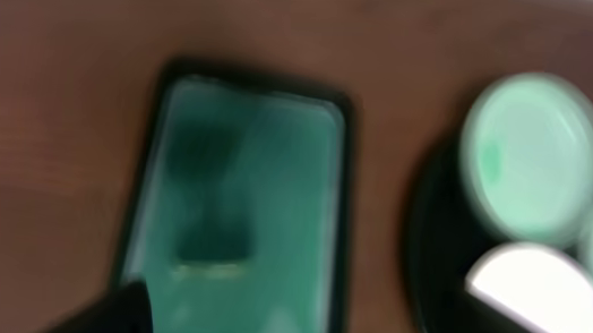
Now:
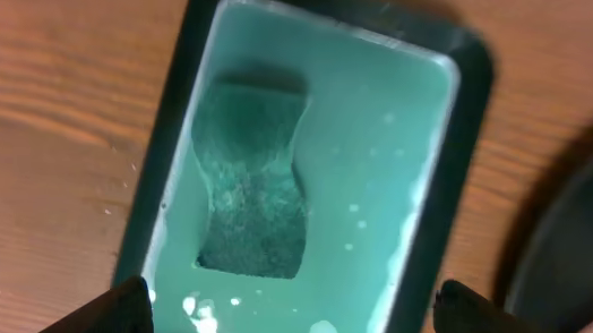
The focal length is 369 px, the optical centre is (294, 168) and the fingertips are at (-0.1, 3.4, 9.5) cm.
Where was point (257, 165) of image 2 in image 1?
[212, 184]
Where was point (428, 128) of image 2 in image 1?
[326, 153]
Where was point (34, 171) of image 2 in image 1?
[28, 223]
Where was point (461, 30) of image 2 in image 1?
[332, 86]
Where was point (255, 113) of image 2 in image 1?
[207, 149]
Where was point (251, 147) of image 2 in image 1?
[207, 173]
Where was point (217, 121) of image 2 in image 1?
[181, 157]
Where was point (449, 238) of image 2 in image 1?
[356, 230]
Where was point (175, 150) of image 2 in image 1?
[150, 186]
